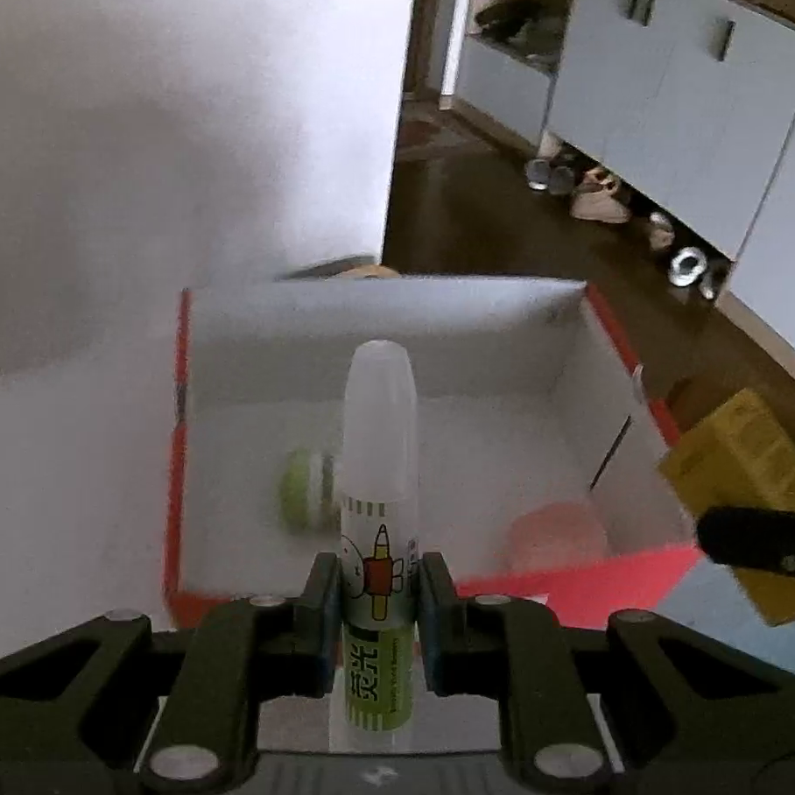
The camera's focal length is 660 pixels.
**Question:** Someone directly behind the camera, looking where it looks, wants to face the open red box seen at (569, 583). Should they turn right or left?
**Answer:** Right

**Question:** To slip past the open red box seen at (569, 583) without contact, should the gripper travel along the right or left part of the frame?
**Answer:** Left

